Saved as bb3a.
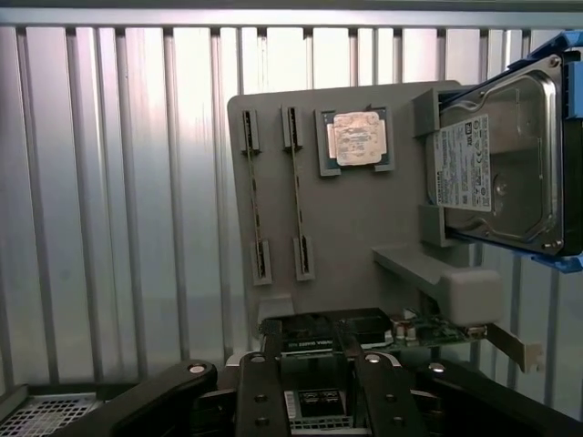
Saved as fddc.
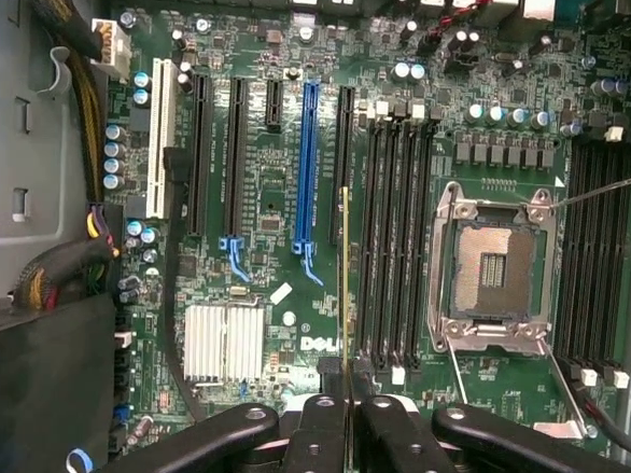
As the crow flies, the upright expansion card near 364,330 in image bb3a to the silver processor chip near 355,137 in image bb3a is 6.1 inches.
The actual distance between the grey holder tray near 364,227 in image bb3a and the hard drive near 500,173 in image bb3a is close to 5.0 inches.
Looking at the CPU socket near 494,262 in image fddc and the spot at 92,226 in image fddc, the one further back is the CPU socket near 494,262 in image fddc.
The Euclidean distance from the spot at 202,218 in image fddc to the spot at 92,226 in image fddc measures 2.2 inches.
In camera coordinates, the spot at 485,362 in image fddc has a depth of 10.1 inches.
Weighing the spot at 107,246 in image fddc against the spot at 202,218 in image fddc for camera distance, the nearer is the spot at 107,246 in image fddc.
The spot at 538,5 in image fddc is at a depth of 8.7 inches.
